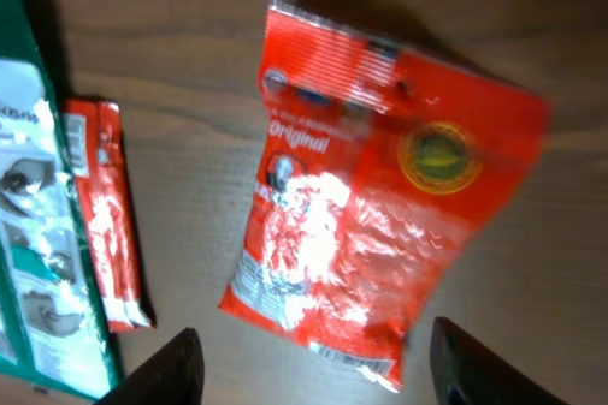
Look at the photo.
1. Side of the mint-green packet seen at (4, 216) with respect to the end effector: left or right?
[A] right [B] left
B
2. Side of the red snack bag seen at (402, 146) with respect to the end effector: left or right?
[A] right [B] left
A
3. I'm the arm. In my wrist camera, how far is the red snack bag seen at (402, 146) above or below where I'm pointing?
[A] 3.3 centimetres up [B] 3.3 centimetres down
A
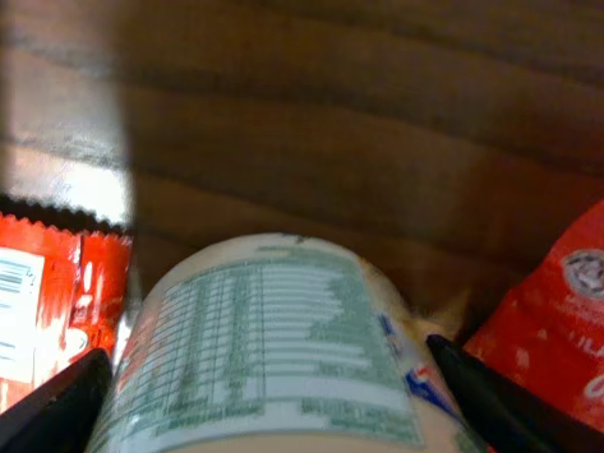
4. Side of the red snack bag seen at (51, 269) with respect to the end effector: left or right?
[A] left [B] right
A
5. I'm the arm. In my wrist camera, how far is the red snack bag seen at (51, 269) above or below where I'm pointing?
[A] 2.4 centimetres down [B] 2.4 centimetres up
B
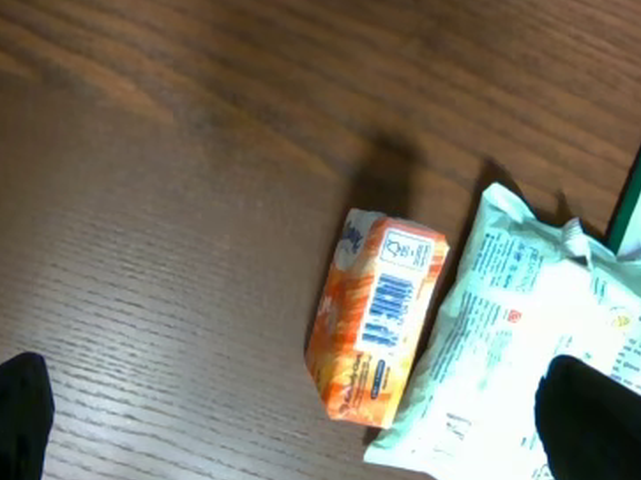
6. Side of the pale green pouch seen at (546, 297) with respect to the end effector: left or right?
[A] left [B] right
B
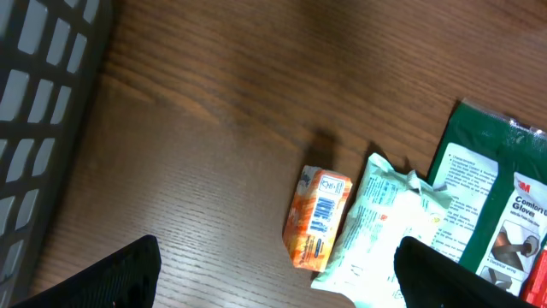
7. Side of the pale green pouch seen at (397, 210) with respect to the end effector: left or right?
[A] left [B] right
B
